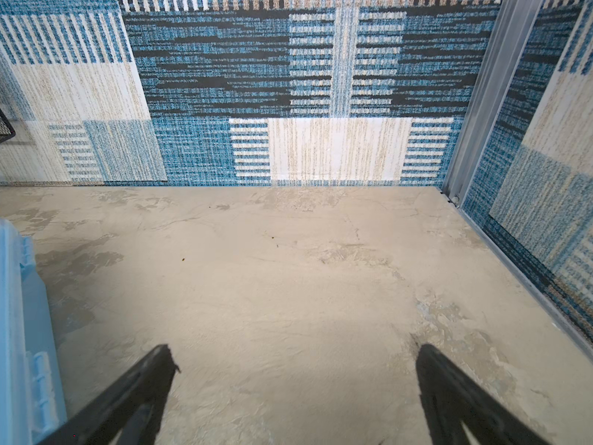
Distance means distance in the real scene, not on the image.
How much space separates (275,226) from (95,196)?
0.336m

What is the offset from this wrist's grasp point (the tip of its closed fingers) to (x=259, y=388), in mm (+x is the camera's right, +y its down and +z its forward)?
(-27, 72, 102)

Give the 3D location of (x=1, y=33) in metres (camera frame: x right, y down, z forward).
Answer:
(-0.463, -0.277, 0.385)

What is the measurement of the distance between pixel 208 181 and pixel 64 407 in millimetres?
383

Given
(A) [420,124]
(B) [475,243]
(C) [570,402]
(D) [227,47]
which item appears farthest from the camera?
(A) [420,124]

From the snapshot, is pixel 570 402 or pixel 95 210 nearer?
pixel 570 402

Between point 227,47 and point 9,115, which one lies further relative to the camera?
point 9,115

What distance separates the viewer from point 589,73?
0.268 meters

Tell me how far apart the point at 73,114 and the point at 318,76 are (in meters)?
0.442

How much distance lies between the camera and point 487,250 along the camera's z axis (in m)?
0.324

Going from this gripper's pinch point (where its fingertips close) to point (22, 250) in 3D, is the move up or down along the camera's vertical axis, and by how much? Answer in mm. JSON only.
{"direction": "up", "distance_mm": 28}

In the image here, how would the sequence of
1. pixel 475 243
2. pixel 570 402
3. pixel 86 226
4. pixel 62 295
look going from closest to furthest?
pixel 570 402 → pixel 62 295 → pixel 475 243 → pixel 86 226

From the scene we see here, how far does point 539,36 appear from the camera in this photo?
0.324m

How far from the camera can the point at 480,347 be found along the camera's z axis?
0.732 feet

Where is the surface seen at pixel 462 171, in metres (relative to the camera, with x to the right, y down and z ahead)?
(0.301, -0.086, 0.457)

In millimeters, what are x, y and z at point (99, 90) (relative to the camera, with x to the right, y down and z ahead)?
(-339, -213, 426)

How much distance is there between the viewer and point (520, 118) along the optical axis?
1.162 ft

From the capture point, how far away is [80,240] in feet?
1.118

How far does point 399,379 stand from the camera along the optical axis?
0.665 ft

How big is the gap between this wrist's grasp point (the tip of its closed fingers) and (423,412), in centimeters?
15.3

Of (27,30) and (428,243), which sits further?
(27,30)

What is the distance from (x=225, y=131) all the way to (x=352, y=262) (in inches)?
12.62

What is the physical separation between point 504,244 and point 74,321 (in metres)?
0.558

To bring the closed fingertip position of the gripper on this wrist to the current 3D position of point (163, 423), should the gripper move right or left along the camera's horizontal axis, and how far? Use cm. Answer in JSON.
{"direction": "left", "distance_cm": 9.3}

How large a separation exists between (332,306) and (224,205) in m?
0.240

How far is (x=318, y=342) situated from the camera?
0.226 meters

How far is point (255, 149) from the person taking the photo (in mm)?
474
